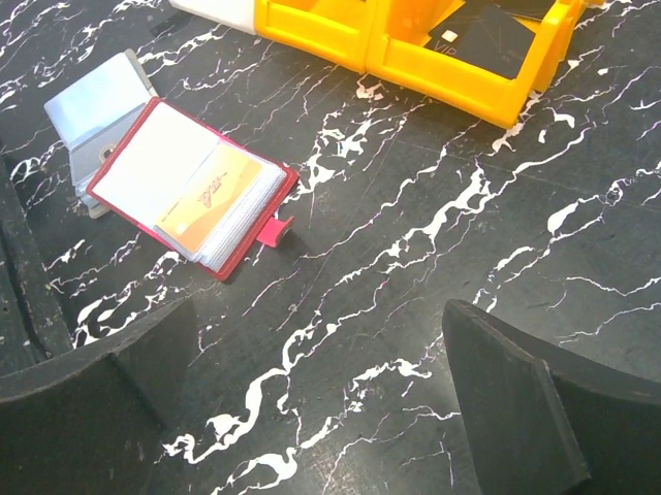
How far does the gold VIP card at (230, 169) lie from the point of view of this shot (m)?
Approximately 0.354 m.

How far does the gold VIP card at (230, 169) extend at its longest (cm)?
Approximately 8.7 cm.

